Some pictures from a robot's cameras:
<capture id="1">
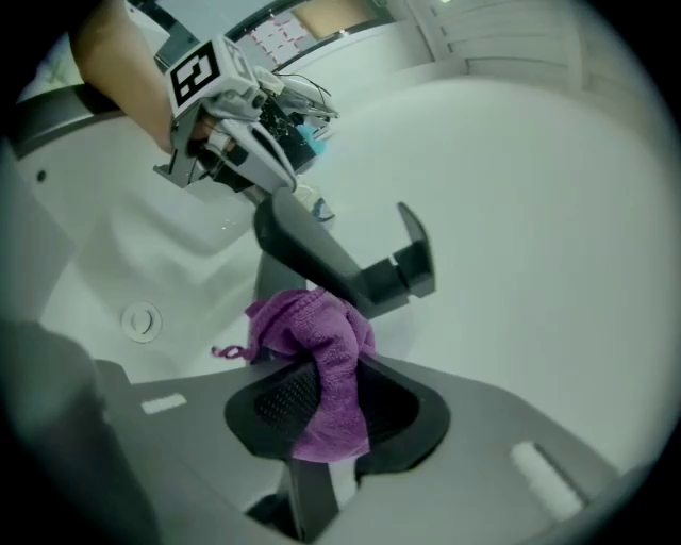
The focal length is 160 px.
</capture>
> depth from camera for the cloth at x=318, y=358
85 mm.
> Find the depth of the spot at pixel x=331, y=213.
330 mm.
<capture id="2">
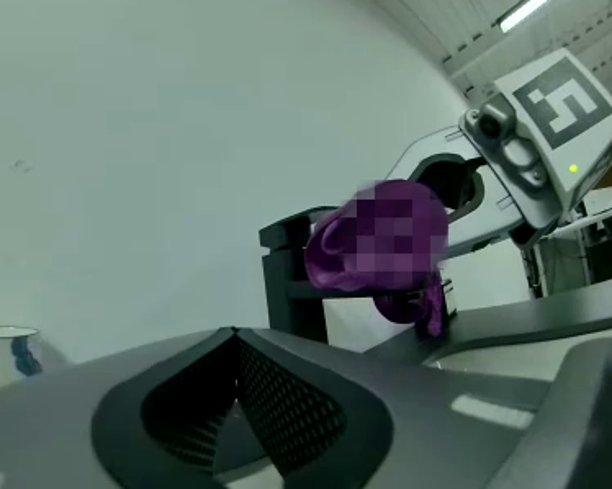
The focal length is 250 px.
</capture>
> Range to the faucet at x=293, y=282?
226 mm.
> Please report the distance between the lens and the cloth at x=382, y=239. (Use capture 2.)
149 mm.
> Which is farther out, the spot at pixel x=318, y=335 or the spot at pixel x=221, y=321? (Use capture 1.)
The spot at pixel x=221, y=321.
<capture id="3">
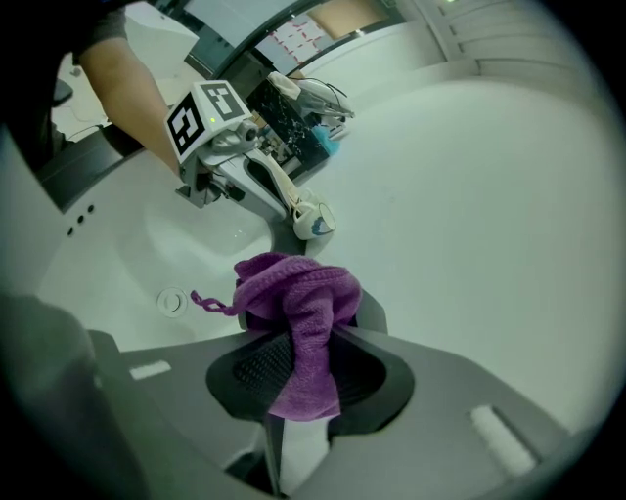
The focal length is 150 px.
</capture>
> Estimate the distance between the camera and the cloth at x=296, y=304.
81 mm.
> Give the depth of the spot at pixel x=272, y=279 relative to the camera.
79 mm.
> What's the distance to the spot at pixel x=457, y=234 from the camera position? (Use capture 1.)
194 mm.
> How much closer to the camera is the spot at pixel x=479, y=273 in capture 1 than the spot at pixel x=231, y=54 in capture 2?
191 mm.
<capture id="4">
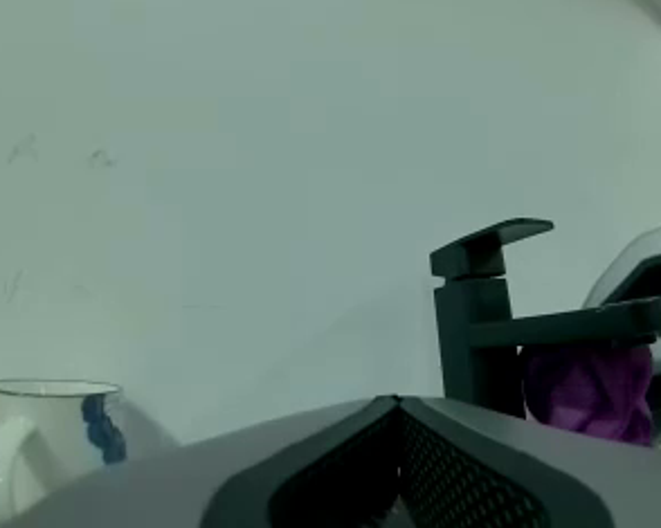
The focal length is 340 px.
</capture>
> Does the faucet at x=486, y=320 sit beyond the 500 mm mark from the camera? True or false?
False.
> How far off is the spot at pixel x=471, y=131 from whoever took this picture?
349 mm.
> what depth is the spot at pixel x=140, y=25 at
265 mm.
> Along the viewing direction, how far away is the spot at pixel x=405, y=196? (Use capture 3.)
297 mm.
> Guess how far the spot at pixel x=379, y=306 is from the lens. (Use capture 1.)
140 mm.
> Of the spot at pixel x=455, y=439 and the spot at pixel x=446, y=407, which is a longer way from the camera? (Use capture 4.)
The spot at pixel x=446, y=407.
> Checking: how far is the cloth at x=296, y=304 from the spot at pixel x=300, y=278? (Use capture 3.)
15 mm.
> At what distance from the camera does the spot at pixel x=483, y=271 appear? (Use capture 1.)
155 mm.
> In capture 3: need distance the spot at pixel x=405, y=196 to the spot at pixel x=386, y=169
161 mm.
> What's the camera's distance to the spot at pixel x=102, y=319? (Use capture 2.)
169 mm.
